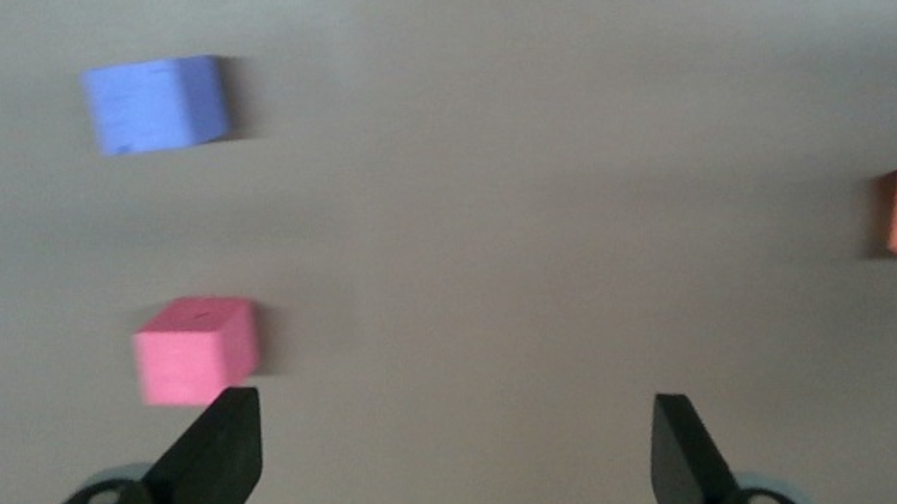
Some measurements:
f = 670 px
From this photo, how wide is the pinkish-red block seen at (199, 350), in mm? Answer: 91 mm.
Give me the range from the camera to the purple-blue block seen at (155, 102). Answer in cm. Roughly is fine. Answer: 44 cm.
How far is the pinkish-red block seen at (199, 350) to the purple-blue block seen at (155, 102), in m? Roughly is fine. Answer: 0.18 m.
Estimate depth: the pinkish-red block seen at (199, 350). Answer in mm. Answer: 481 mm.
